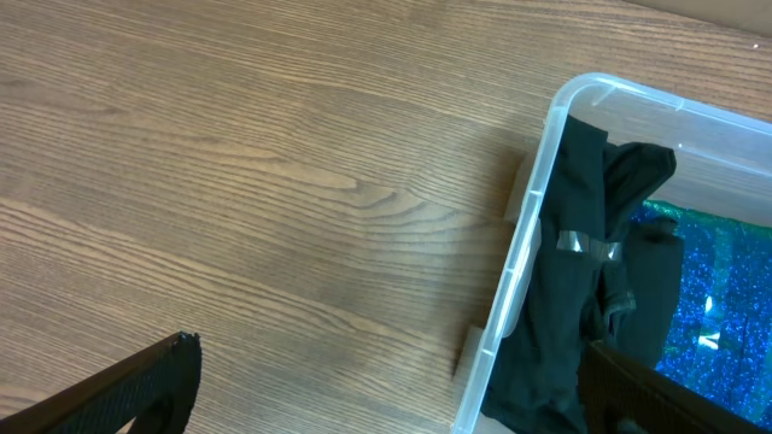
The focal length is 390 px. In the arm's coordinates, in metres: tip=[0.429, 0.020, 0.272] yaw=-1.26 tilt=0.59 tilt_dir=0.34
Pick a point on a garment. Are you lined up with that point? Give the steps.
Garment: at (604, 179)
Going straight down, the gripper lands at: (390, 292)
Gap right in the image ≈ 0.158 m
Gap up in the image ≈ 0.089 m
Image right, in the arm's axes = (cos(yaw), sin(yaw)) = (cos(-1.26), sin(-1.26)) = (0.306, -0.952)
Image up, in the arm's axes = (-sin(yaw), cos(yaw)) = (0.952, 0.306)
Move = gap right · image right + gap up · image up = 0.158 · (0.306, -0.952) + 0.089 · (0.952, 0.306) = (0.133, -0.123) m
Goal = tip + move = (0.429, 0.020) + (0.133, -0.123) = (0.562, -0.103) m
Length of the move = √(0.133² + (-0.123)²) = 0.181 m
Lined up (within 0.02 m)? 0.181 ≥ 0.02, so no
